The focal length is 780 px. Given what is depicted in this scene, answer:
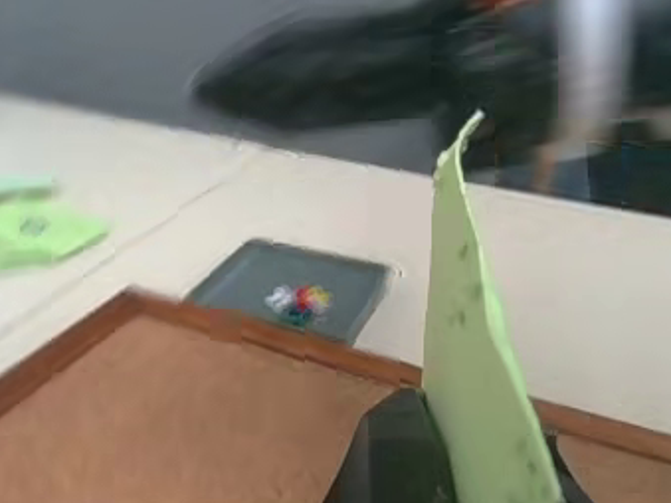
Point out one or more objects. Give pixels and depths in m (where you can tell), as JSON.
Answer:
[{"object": "pushpins", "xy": [299, 296], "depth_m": 0.421}, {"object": "note", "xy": [478, 389]}]

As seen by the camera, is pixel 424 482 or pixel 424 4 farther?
pixel 424 4

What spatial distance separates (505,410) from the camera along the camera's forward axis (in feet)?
0.22

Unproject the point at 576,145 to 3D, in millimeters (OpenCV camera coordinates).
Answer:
(67, -29, 221)

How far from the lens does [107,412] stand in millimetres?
312

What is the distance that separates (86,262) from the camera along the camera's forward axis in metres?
0.46

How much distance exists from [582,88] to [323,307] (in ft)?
0.74

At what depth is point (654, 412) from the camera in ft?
1.15

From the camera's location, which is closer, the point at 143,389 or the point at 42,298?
the point at 143,389

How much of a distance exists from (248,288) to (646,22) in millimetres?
264

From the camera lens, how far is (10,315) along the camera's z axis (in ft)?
1.29

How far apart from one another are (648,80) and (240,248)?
0.30m

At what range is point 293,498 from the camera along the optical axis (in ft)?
0.89

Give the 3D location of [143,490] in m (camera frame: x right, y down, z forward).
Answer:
(-0.069, 0.085, 0.272)

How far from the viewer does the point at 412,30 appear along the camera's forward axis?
21.8cm

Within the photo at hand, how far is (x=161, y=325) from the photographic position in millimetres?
378

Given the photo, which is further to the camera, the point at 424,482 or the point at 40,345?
the point at 40,345

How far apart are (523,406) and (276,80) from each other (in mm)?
181
